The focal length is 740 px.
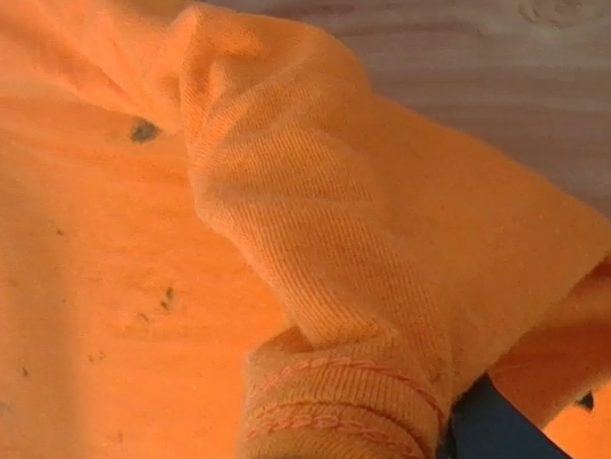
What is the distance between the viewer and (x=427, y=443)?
0.091m

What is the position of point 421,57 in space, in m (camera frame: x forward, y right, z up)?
(0.310, 0.050, 0.073)

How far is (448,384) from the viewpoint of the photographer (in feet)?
0.336

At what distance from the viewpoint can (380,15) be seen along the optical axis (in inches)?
12.53

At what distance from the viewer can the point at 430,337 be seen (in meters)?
0.110

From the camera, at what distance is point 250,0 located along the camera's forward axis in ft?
1.177

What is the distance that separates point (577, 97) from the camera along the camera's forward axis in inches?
10.73

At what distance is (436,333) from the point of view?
0.110 m

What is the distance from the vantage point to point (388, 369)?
0.102m

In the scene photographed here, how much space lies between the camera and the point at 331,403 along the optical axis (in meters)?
0.096

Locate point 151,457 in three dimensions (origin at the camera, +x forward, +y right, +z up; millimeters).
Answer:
(410, -81, -123)
